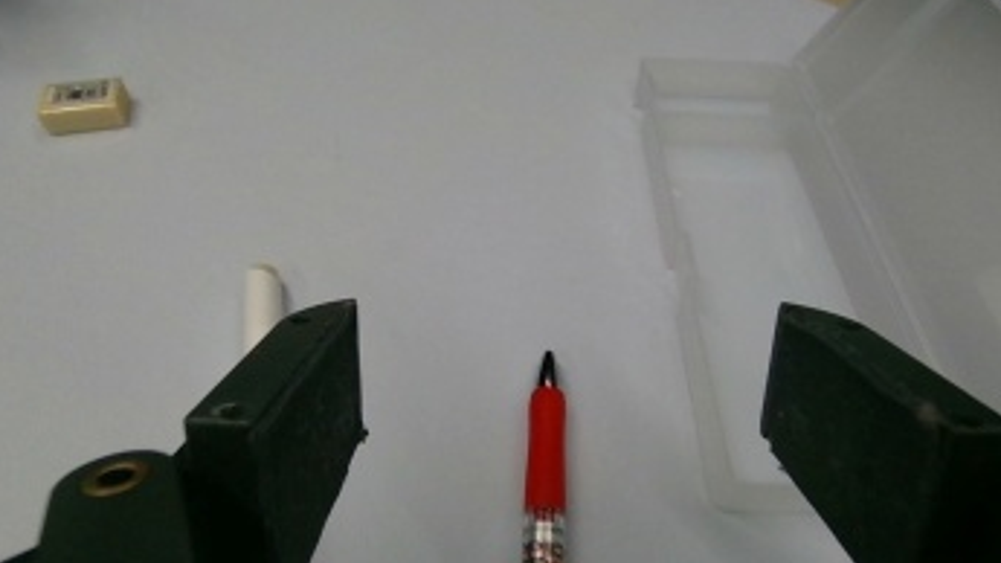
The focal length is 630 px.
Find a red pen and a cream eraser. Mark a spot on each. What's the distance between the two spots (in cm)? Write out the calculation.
Red pen: at (546, 410), depth ≈ 18.6 cm
Cream eraser: at (85, 105), depth ≈ 27.1 cm
Gap across the image ≈ 22.6 cm
Depth gap = 27.1 - 18.6 = 8.5 cm
Straight-line distance = sqrt(gap across the image^2 + depth gap^2) = sqrt(22.6^2 + 8.5^2) = 24.1 cm
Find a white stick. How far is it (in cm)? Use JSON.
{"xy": [265, 285], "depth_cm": 21.5}
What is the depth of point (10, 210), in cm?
24.7
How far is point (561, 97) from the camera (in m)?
0.302
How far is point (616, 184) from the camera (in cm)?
26.5
